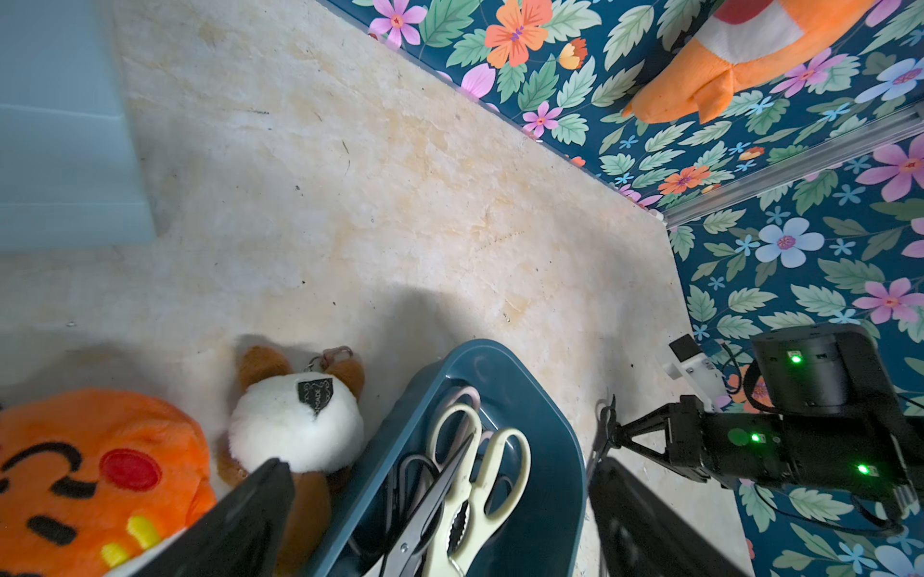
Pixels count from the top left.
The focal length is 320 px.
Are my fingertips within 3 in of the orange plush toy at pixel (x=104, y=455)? No
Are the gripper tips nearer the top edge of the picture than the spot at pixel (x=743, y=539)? Yes
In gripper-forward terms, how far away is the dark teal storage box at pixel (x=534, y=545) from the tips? 6.9 cm
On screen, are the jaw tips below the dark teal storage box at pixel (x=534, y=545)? No
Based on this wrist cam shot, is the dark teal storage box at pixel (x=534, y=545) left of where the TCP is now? No
